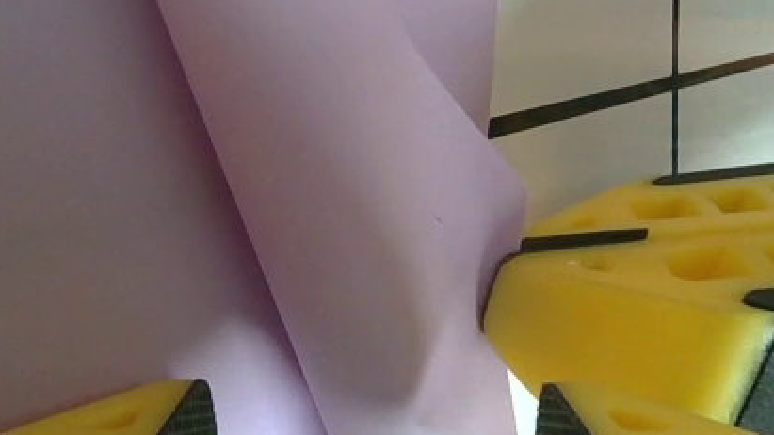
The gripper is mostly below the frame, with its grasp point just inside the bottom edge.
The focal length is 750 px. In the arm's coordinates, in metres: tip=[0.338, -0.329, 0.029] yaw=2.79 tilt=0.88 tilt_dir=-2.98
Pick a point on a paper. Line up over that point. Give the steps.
Paper: pixel (34, 251)
Spot straight below the gripper: (273, 372)
Gap right in the image ≈ -0.033 m
Gap up in the image ≈ 0.023 m
Image right, in the arm's axes = (cos(yaw), sin(yaw)) = (cos(2.79), sin(2.79)) = (-0.939, 0.344)
Image up, in the arm's axes = (-sin(yaw), cos(yaw)) = (-0.344, -0.939)
Move = gap right × image right + gap up × image up = -0.033 × (-0.939, 0.344) + 0.023 × (-0.344, -0.939) = (0.023, -0.033) m
Goal = tip + move = (0.338, -0.329) + (0.023, -0.033) = (0.361, -0.362) m
Length of the move = √(0.023² + (-0.033)²) = 0.040 m
Lined up already (within 0.02 m)? 0.040 ≥ 0.02, so no
